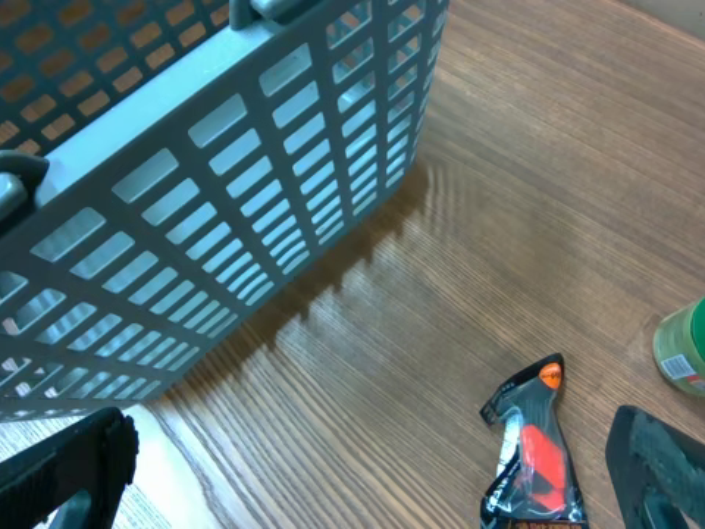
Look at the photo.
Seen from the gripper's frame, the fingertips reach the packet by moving 11.1 centimeters to the right, 21.3 centimeters down and 15.0 centimeters forward.
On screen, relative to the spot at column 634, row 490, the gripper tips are higher.
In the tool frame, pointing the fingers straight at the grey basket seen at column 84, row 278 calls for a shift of 12.2 centimeters to the left and 2.2 centimeters down.
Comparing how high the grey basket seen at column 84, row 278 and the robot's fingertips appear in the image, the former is higher.
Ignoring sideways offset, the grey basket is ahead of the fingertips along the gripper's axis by 10.8 centimeters.
